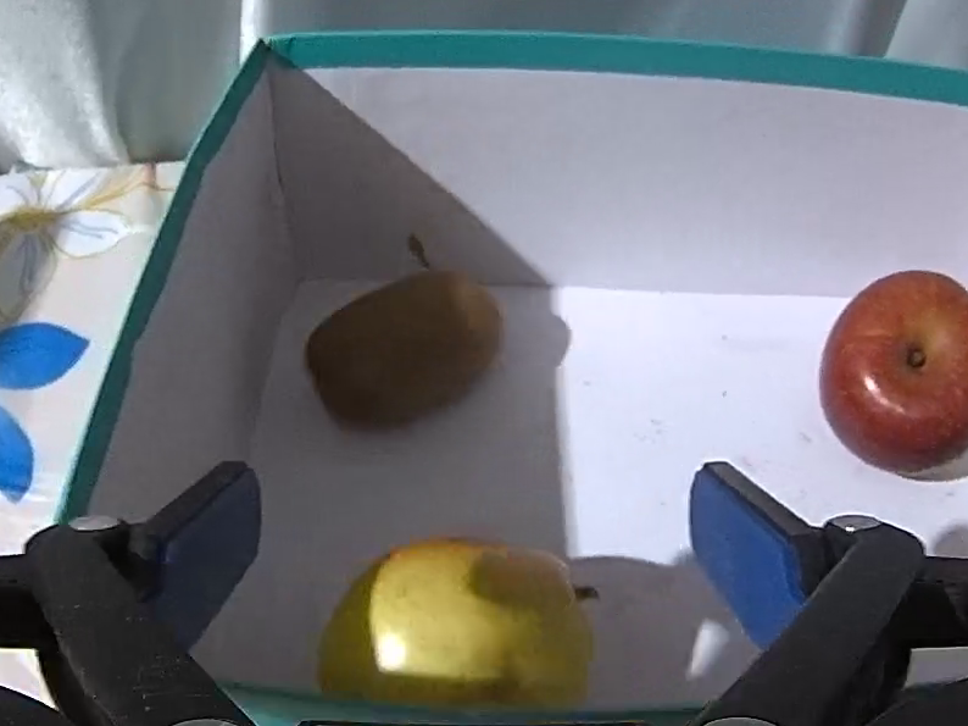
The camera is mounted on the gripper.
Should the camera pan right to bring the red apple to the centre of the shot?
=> yes
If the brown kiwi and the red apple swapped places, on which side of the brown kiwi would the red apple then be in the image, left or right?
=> left
